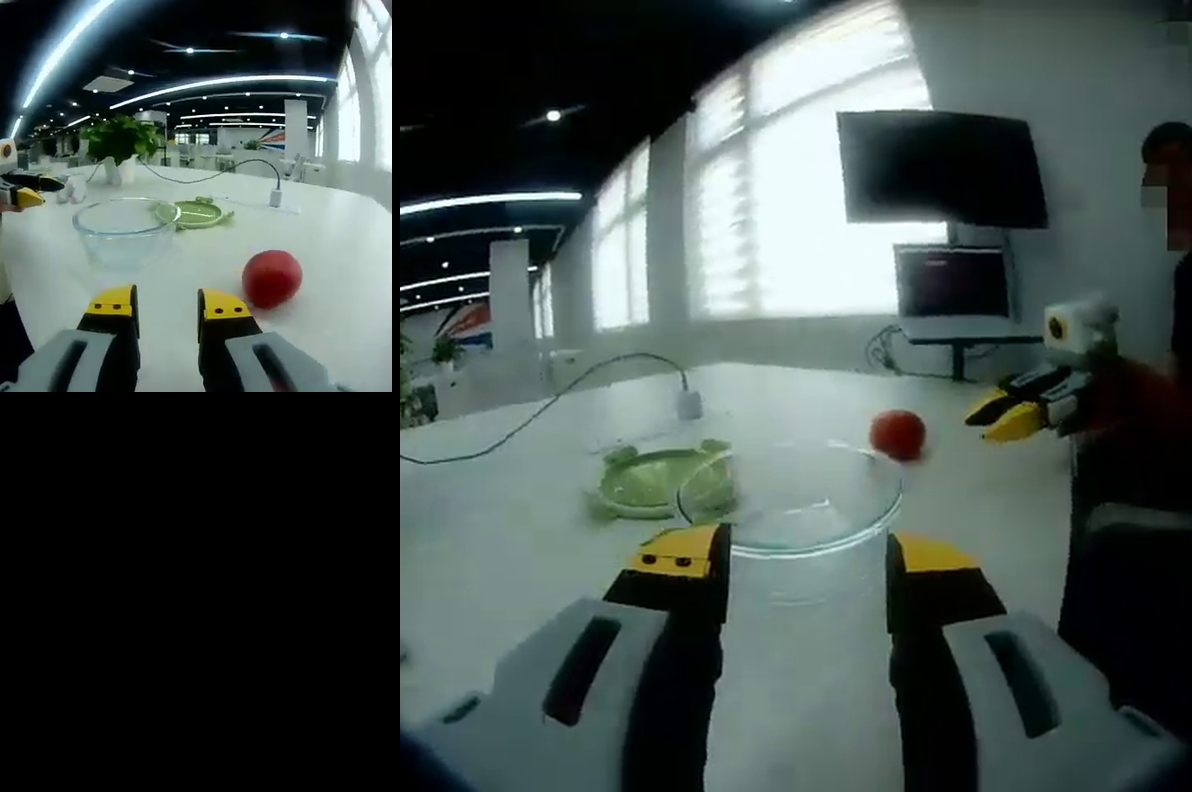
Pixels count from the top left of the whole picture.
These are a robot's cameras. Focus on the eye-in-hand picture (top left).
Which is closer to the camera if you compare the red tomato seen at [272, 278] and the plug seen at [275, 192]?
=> the red tomato
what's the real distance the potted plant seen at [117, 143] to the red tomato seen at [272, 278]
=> roughly 716 mm
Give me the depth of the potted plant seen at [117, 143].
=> roughly 693 mm
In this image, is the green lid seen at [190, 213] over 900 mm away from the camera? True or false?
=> false
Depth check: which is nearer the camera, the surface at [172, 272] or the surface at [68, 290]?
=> the surface at [68, 290]
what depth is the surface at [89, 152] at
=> roughly 672 mm
